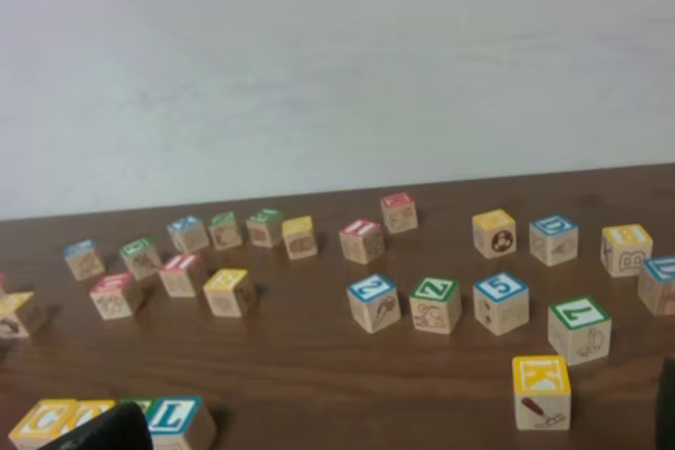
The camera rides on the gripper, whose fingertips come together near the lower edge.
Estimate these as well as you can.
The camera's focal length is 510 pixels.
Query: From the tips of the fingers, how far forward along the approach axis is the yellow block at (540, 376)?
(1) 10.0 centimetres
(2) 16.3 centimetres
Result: 2
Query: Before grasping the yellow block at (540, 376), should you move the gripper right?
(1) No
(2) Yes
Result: 2
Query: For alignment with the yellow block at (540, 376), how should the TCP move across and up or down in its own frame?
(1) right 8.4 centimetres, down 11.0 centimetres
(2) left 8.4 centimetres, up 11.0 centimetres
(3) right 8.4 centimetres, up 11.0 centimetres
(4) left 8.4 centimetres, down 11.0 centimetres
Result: 1
